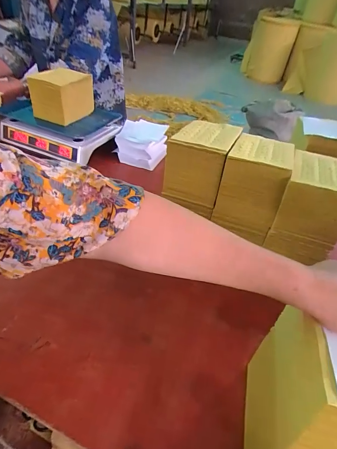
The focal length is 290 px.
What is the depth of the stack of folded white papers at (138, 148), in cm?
95.3
